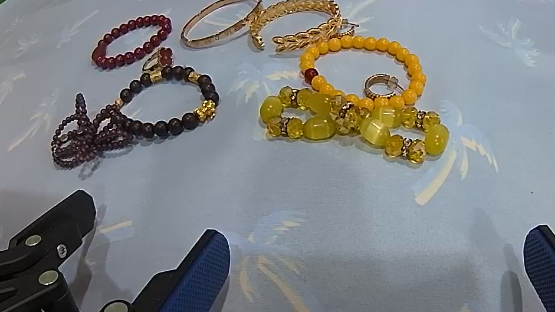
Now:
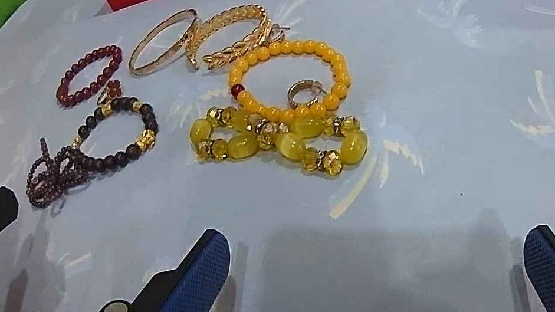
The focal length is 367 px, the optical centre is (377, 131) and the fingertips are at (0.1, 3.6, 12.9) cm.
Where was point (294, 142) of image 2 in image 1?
[380, 128]
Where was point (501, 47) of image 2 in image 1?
[554, 70]
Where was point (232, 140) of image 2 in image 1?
[309, 121]
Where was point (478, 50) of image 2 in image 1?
[535, 70]
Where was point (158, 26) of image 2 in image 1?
[215, 4]
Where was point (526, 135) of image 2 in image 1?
out of view
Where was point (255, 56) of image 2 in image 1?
[326, 45]
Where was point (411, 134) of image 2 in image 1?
[485, 135]
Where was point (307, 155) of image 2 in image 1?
[392, 142]
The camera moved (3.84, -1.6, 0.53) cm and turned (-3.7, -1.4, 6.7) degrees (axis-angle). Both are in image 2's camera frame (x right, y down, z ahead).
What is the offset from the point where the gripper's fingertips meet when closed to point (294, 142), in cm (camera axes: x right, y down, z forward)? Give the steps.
Match in image 1: (380, 128)
Lens distortion: small
With the camera's turn undone = (380, 128) rotated by (3.7, 1.4, -6.7) degrees = (387, 103)
Disparity in x = 387 - 294 = 93 px
Pixels from centre = 387 - 377 = 10 px
Depth = (focal length * move right - pixels from centre * move ahead) / disparity = (367 * 3.84 - 10 * 0.53) / 93 = (1409.28 - 5.3) / 93 = 1403.98 / 93 = 15.1 cm
Right of the camera = (x - centre x) * depth / focal length = (294 - 377) * 15.1 / 367 = -3.4 cm
Down from the camera = (y - centre y) * depth / focal length = (142 - 131) * 15.1 / 367 = 0.5 cm
Offset = (right, down, depth) - fingertips = (-3.4, 0.5, 15.1) - (0.1, 3.6, 12.9) = (-3.5, -3.1, 2.2) cm
If I closed now, would that point be between the fingertips? no
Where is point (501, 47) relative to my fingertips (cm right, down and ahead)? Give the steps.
Match in image 1: (554, 70)
Lens distortion: too large to triangulate
Estimated depth ≈ 19.0 cm
Right of the camera ≈ 6.8 cm
Down from the camera ≈ -4.6 cm
Offset = (right, down, depth) - fingertips = (6.8, -4.6, 19.0) - (0.1, 3.6, 12.9) = (6.7, -8.2, 6.1) cm
If I closed now, would that point be between the fingertips? no
